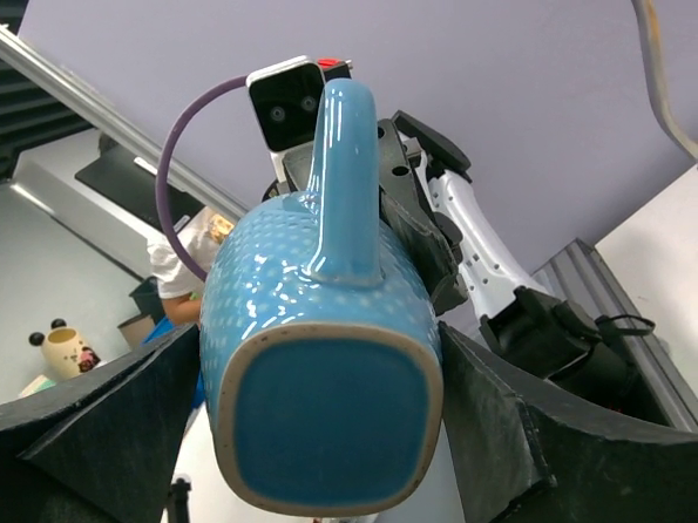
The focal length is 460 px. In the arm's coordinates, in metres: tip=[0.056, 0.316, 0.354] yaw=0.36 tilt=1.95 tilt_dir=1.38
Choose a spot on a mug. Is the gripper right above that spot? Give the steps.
Mug: at (320, 340)
Where the gripper would land: (315, 336)
Offset right in the image ~ 0.016 m
Offset up in the image ~ -0.051 m
Image right, in the arm's axes = (cos(yaw), sin(yaw)) = (cos(0.36), sin(0.36)) = (0.936, 0.352)
Image up, in the arm's axes = (-sin(yaw), cos(yaw)) = (-0.352, 0.936)
Move = offset right * image right + offset up * image up = 0.016 * (0.936, 0.352) + (-0.051) * (-0.352, 0.936) = (0.033, -0.042) m
Target = tip + move = (0.056, 0.316) + (0.033, -0.042) = (0.089, 0.274) m
Distance to move = sqrt(0.033**2 + (-0.042)**2) = 0.053 m
Lined up (within 0.02 m)? 0.053 >= 0.02, so no
